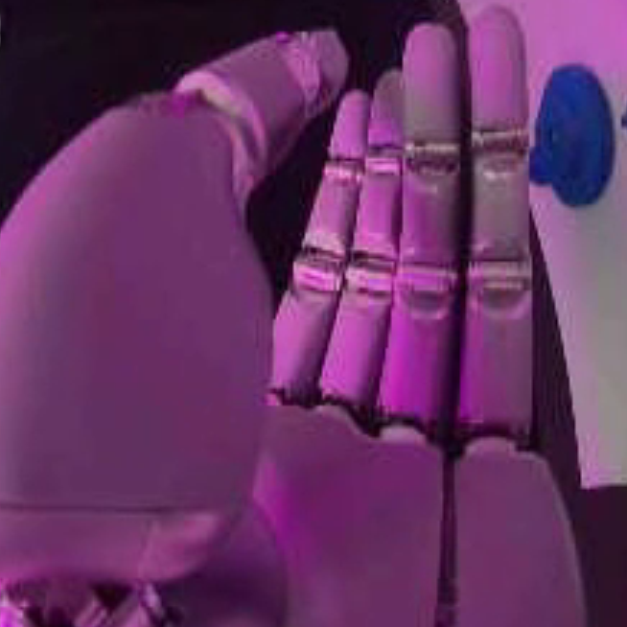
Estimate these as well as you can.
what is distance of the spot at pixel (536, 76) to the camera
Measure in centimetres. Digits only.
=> 22
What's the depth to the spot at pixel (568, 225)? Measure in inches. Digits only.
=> 8
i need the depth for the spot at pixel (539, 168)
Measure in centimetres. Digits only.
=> 21
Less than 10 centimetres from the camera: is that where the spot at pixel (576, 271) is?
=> No
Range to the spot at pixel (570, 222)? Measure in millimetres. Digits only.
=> 210
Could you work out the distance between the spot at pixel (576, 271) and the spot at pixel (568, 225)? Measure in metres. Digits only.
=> 0.02
